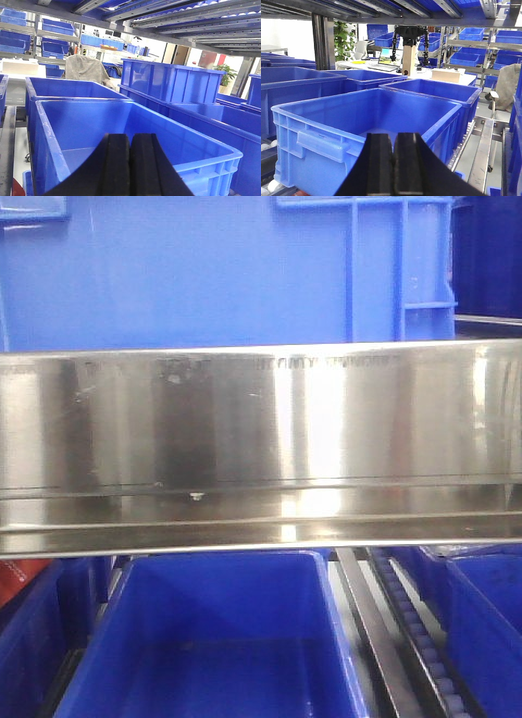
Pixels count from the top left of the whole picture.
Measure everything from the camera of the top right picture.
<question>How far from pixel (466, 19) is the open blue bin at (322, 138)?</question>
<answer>78.6 cm.</answer>
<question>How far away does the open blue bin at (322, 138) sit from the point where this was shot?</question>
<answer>34.6 cm.</answer>
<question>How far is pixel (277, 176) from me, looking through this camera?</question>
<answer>43.2 cm.</answer>
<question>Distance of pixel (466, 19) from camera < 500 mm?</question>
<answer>No.</answer>
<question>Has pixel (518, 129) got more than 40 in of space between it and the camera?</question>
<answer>No.</answer>
